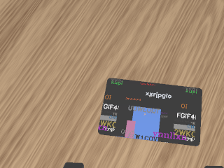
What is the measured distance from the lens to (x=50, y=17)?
0.284 m

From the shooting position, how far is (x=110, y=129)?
8.72 inches

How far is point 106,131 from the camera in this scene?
221mm

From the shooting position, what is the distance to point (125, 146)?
8.43 inches

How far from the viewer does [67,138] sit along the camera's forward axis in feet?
0.727

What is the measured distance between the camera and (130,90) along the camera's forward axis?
0.779 ft
